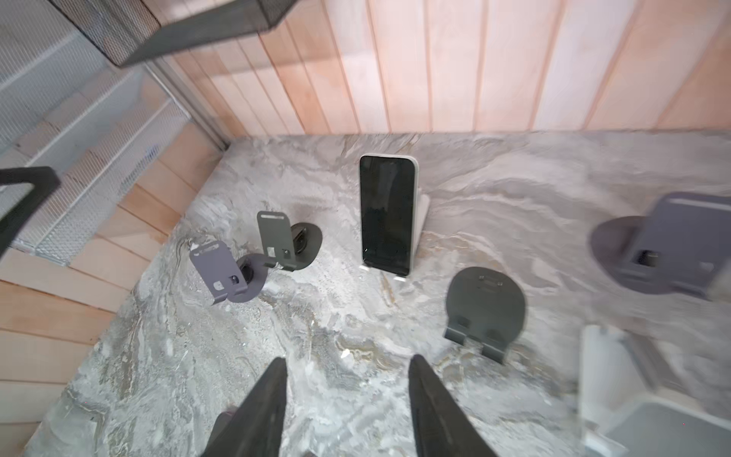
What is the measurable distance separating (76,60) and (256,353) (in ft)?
1.814

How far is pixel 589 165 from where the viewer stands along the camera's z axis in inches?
13.44

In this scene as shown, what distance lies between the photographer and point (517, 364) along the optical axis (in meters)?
0.262

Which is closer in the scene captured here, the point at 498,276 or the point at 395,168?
the point at 395,168

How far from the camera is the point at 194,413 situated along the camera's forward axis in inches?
13.80

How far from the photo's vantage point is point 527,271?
0.302 meters

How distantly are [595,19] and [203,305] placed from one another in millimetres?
645

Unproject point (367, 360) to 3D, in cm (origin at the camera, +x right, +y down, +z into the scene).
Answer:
(2.4, 15.7, 31.2)

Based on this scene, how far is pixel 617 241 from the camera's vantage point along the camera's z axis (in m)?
0.286

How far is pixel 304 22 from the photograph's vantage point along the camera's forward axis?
1.315 feet

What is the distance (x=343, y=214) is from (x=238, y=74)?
14.38 inches

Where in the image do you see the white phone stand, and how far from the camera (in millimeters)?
[424,215], 376 millimeters

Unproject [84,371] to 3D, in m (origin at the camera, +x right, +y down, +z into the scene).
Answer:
(-0.471, 0.248, 0.456)

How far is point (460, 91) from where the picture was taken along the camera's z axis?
39.2 centimetres

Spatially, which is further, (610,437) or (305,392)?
(305,392)

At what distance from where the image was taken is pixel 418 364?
8.5cm

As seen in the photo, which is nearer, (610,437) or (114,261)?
(610,437)

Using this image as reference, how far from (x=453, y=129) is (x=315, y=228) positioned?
0.290 m
